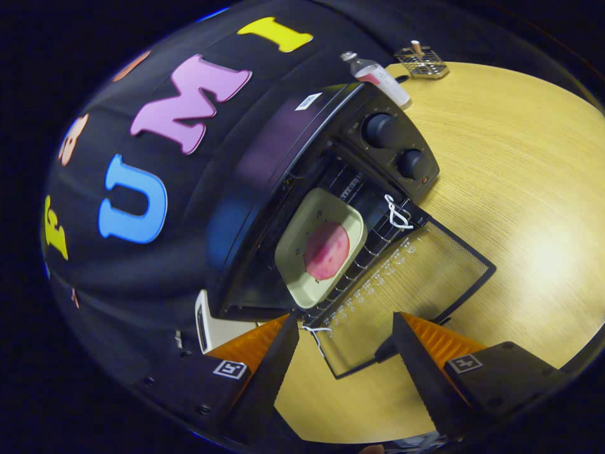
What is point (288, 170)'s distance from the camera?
0.516 ft

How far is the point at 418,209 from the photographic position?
0.211 m

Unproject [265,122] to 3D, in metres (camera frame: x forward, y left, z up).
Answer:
(0.585, 0.135, 0.387)

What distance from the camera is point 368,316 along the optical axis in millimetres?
260

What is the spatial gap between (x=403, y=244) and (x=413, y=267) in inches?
1.50

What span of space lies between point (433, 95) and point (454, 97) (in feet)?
0.180

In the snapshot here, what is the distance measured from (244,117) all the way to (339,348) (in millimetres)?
726

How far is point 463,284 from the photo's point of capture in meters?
0.172

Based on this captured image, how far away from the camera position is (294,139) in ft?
0.553

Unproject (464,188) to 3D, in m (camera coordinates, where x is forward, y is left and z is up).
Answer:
(0.203, -0.205, 0.062)

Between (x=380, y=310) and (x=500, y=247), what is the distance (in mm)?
186

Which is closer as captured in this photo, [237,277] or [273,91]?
[237,277]

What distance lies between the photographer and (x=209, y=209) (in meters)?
0.681

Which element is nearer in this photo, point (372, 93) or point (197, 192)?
point (372, 93)

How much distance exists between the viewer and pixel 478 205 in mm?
182

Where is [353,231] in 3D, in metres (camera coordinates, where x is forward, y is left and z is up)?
(0.224, -0.057, -0.006)

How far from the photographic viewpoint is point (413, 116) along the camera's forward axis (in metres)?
0.301

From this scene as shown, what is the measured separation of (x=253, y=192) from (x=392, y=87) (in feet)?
1.128

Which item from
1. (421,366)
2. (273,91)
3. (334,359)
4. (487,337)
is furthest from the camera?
(273,91)

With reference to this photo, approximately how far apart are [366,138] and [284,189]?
8.5cm

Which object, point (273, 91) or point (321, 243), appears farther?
point (273, 91)

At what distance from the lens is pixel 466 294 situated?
165mm

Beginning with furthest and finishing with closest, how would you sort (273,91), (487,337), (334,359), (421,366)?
(273,91) > (334,359) > (487,337) > (421,366)
